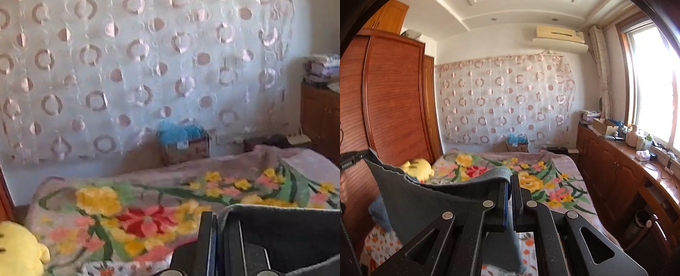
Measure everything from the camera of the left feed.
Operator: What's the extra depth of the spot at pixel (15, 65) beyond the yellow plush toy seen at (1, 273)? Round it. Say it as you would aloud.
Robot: One hundred nineteen centimetres.
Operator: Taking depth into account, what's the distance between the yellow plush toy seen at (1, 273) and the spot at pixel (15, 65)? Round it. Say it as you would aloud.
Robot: One hundred fifty-nine centimetres.
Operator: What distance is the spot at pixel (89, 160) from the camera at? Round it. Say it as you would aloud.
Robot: Two hundred eleven centimetres.
